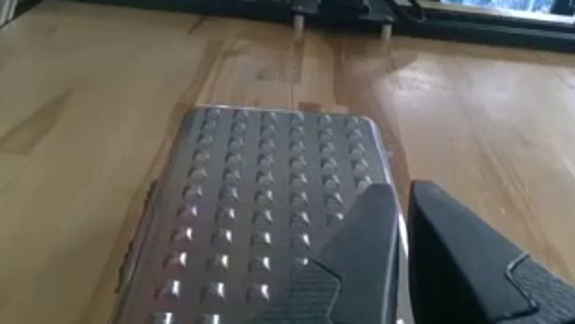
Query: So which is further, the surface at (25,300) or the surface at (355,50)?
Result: The surface at (355,50).
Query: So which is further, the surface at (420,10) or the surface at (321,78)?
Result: The surface at (420,10).
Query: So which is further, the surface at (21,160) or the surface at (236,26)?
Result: The surface at (236,26).
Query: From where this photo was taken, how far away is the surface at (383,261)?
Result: About 7.3 centimeters.
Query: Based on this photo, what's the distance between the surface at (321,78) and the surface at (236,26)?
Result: About 16.0 centimeters.
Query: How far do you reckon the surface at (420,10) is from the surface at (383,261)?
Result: About 71.6 centimeters.
